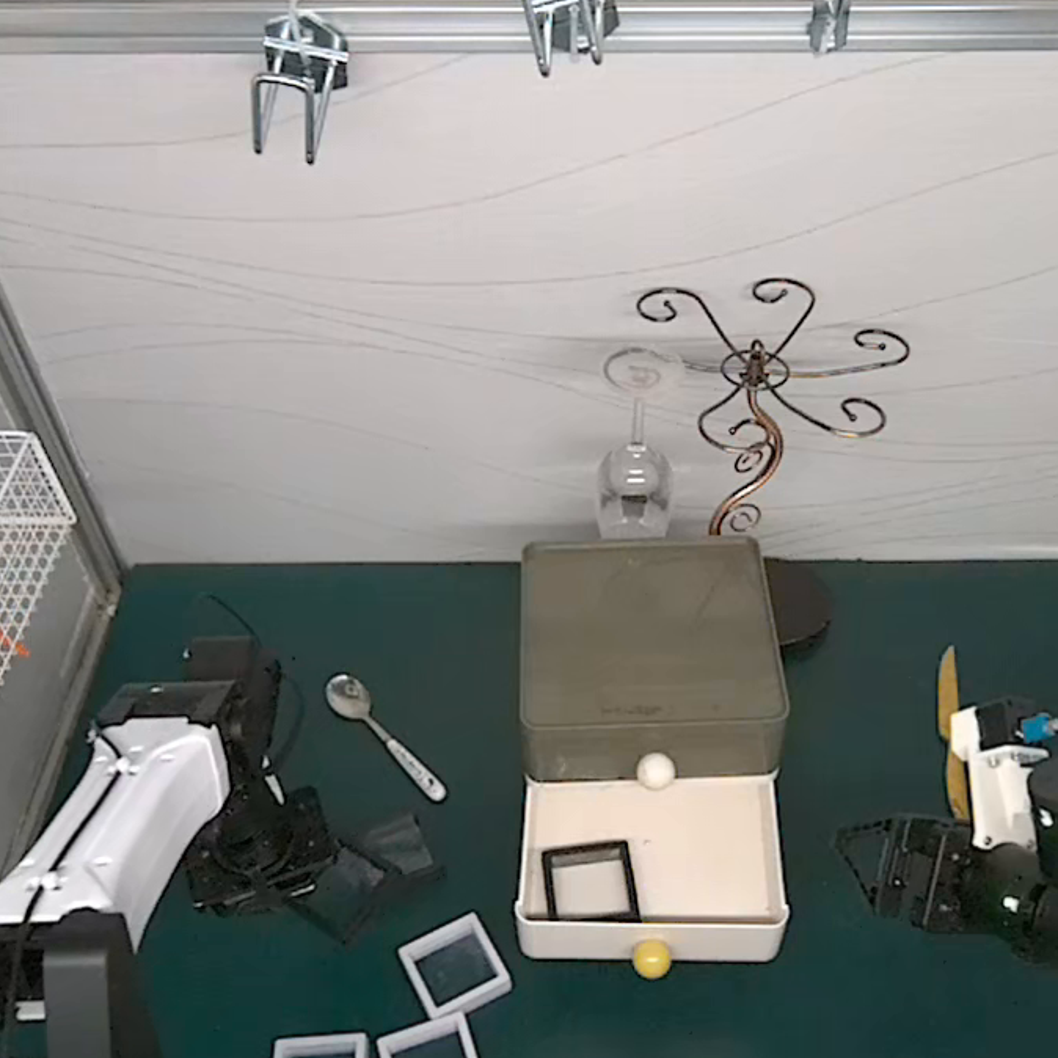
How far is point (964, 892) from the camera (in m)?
0.695
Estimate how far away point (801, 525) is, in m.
1.220
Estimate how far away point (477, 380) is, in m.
1.100
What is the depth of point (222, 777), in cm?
65.1
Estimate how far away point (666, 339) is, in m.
0.983
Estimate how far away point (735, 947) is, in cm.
87.4
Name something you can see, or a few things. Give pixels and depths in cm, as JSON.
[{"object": "three-tier drawer organizer", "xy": [655, 715], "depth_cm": 85.3}, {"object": "clear wine glass", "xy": [633, 481], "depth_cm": 97.1}, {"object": "metal spoon", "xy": [344, 693], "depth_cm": 110.9}, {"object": "ornate metal cup stand", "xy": [740, 421], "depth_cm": 86.9}]
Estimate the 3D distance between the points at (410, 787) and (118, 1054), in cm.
59.7
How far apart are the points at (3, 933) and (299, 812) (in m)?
0.344
